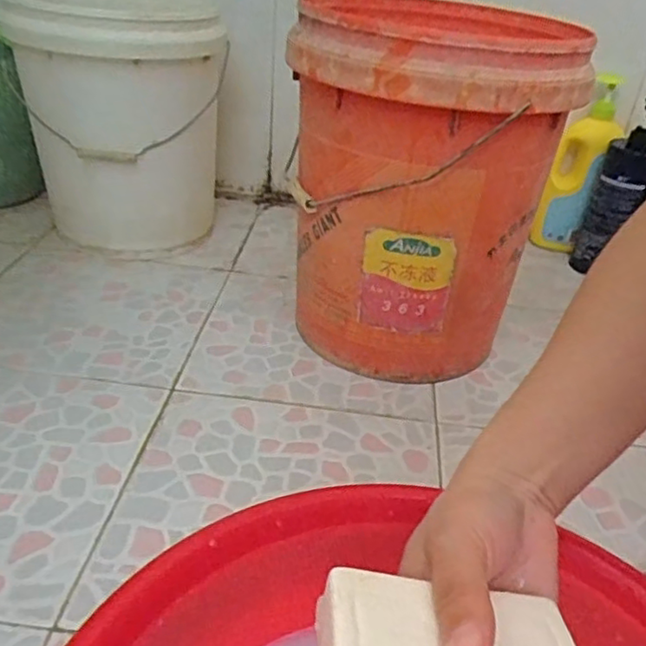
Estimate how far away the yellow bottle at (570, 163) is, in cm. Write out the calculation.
Edges: (618, 76), (539, 248)
True size ≈ 31.9 cm
Size in pixels = √((618 − 539)² + (248 − 76)²) = 189 px
Focal length ≈ 630 px
Depth = focal length × true size ÷ size in pixels = 630 × 31.9 ÷ 189 = 106.3 cm
